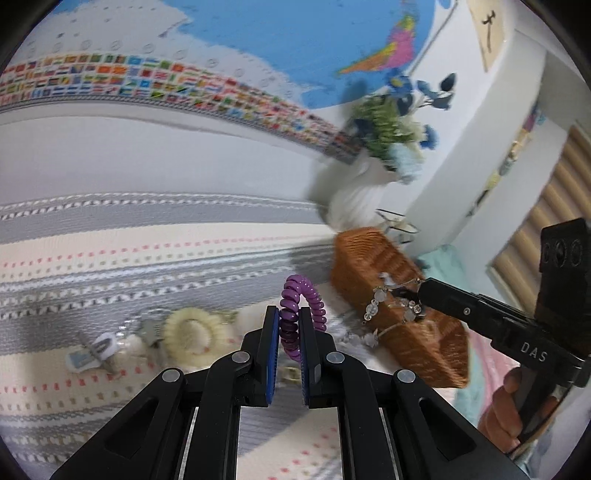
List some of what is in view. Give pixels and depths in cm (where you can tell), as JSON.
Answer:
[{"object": "cream scrunchie", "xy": [190, 334], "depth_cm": 17.5}, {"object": "wicker basket", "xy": [397, 307], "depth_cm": 24.4}, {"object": "purple spiral hair tie", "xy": [289, 304]}]

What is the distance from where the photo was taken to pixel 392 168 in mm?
361

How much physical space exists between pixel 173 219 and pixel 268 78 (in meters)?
0.227

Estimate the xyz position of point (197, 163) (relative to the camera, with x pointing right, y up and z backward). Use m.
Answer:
(-0.133, 0.127, -0.287)

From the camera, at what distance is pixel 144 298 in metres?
0.176

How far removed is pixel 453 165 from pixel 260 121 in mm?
866

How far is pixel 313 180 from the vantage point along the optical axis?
0.454 m

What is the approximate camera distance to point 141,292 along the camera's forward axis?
0.584ft

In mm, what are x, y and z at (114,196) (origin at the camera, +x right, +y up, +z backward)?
(-214, 68, -211)

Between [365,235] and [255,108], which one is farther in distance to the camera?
[365,235]

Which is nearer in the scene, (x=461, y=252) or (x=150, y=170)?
(x=150, y=170)

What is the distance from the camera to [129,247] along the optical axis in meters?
0.197

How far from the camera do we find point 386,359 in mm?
264

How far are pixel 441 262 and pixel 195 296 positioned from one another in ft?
3.104

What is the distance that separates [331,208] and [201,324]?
356mm

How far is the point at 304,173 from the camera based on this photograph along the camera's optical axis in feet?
1.397

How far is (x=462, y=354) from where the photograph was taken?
26.4 centimetres

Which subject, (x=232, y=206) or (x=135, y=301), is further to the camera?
(x=232, y=206)
